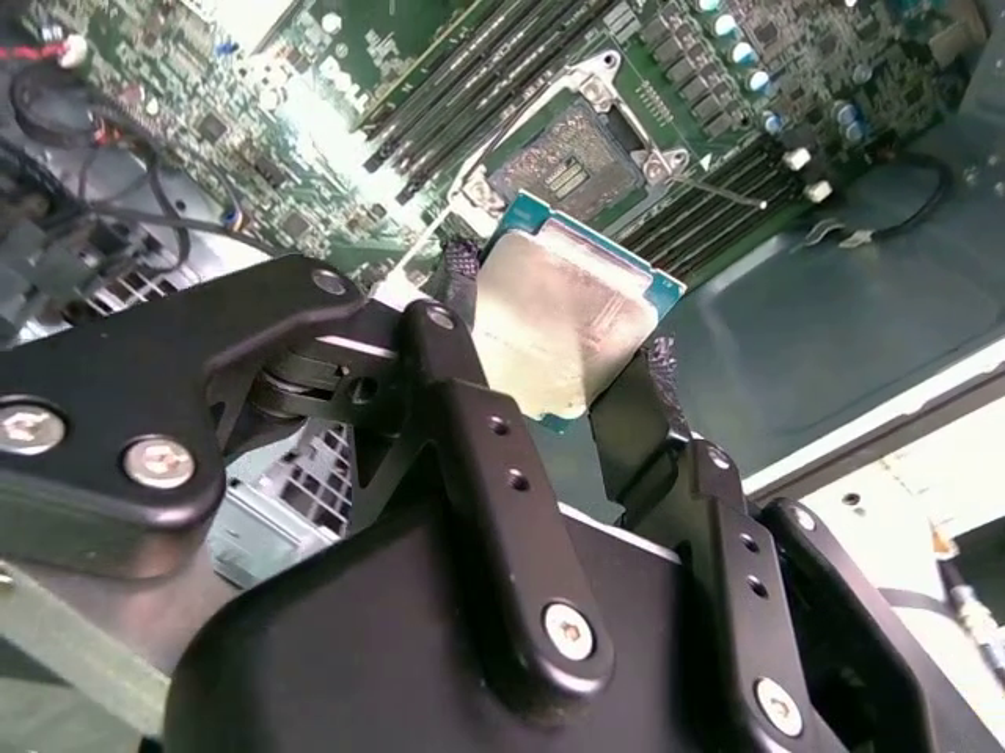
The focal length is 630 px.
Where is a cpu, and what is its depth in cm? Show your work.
Pixel: (573, 297)
Opposite edges: (477, 270), (625, 362)
Apparent size = √((625 − 477)² + (362 − 270)²) = 174 px
Actual size ≈ 4.2 cm
Depth = focal length × actual size / apparent size = 630 × 4.2 / 174 = 15.2 cm
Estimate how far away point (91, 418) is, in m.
0.061
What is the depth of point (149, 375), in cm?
6.9
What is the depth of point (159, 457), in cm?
6.2
